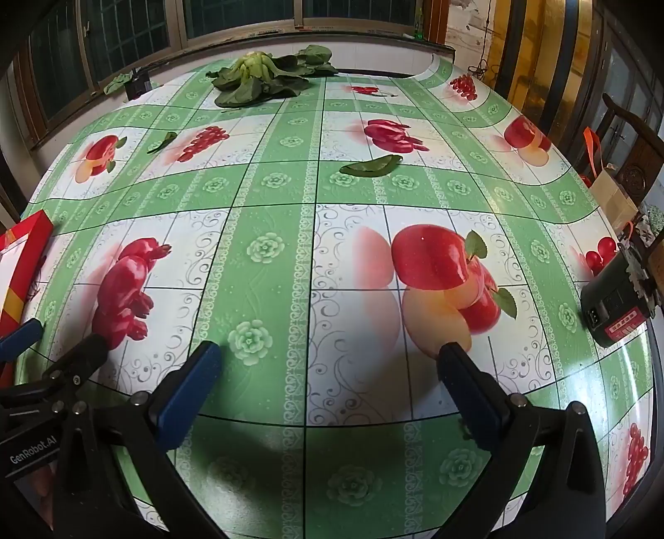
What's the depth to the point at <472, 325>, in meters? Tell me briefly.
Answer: Somewhere near 0.117 meters.
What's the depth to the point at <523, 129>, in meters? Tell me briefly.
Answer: Somewhere near 0.220 meters.
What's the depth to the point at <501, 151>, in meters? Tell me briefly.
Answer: Somewhere near 0.237 meters.
